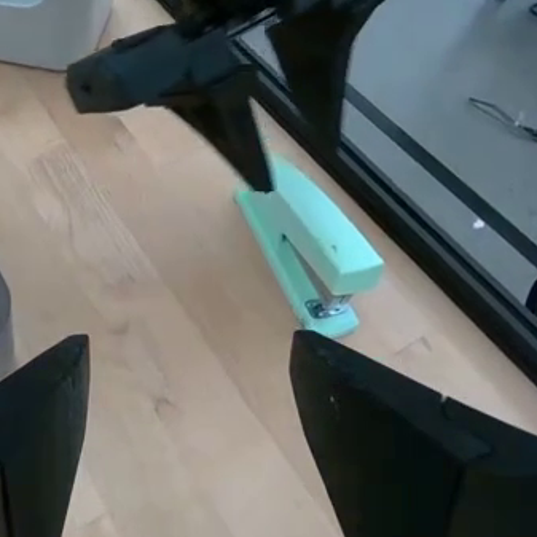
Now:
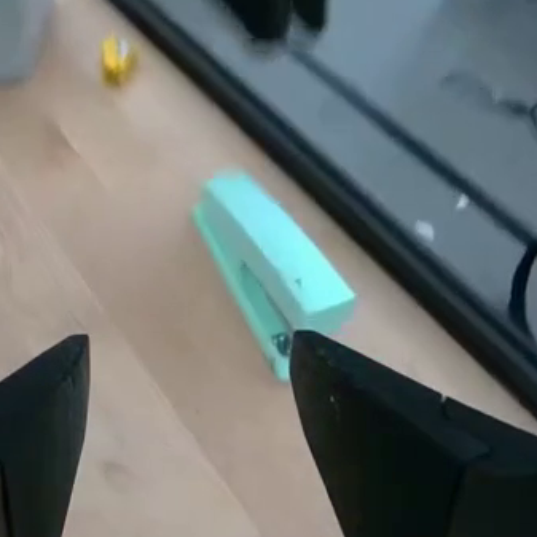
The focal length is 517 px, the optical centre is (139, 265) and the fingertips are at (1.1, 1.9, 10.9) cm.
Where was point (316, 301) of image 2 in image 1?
[350, 264]
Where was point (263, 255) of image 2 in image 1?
[303, 225]
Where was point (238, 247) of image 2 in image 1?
[278, 221]
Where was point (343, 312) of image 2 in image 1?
[373, 276]
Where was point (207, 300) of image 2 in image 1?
[248, 269]
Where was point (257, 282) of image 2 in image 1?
[294, 252]
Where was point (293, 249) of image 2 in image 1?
[330, 221]
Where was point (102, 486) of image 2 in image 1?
[154, 419]
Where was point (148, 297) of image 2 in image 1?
[195, 262]
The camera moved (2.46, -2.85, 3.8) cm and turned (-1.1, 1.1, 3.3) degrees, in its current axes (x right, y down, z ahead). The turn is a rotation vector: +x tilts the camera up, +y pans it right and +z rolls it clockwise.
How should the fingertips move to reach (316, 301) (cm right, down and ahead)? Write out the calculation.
Match in image 1: (350, 264)
Lens distortion: small
Corrected for the turn = (350, 264) rotated by (1.1, -1.1, -3.3) degrees = (338, 242)
Parallax in y = 242 − 301 = -59 px
Pixels from centre = 242 − 265 = -23 px
Depth = (focal length × move down − pixels from centre × move ahead) / parallax = (517 × (-2.85) − (-23) × 3.8) / (-59) = (-1473.45 − (-87.4)) / (-59) = -1386.05 / (-59) = 23.5 cm
Right of the camera = (x − centre x) × depth / focal length = (316 − 139) × 23.5 / 517 = 8.0 cm
Down from the camera = (y − centre y) × depth / focal length = (301 − 265) × 23.5 / 517 = 1.6 cm
From the fingertips = (right, down, depth) − fingertips = (8.0, 1.6, 23.5) − (1.1, 1.9, 10.9) = (6.9, -0.3, 12.6) cm
If I closed now, would that point be between the fingertips? no
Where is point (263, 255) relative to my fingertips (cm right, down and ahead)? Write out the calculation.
Match in image 1: (303, 225)
Lens distortion: small
Corrected for the turn = (303, 225) rotated by (1.1, -1.1, -3.3) degrees = (290, 206)
Parallax in y = 206 − 255 = -49 px
Pixels from centre = 206 − 265 = -59 px
Depth = (focal length × move down − pixels from centre × move ahead) / parallax = (517 × (-2.85) − (-59) × 3.8) / (-49) = (-1473.45 − (-224.2)) / (-49) = -1249.25 / (-49) = 25.5 cm
Right of the camera = (x − centre x) × depth / focal length = (263 − 139) × 25.5 / 517 = 6.1 cm
Down from the camera = (y − centre y) × depth / focal length = (255 − 265) × 25.5 / 517 = -0.5 cm
From the fingertips = (right, down, depth) − fingertips = (6.1, -0.5, 25.5) − (1.1, 1.9, 10.9) = (5.0, -2.4, 14.6) cm
If I closed now, would that point be between the fingertips? no
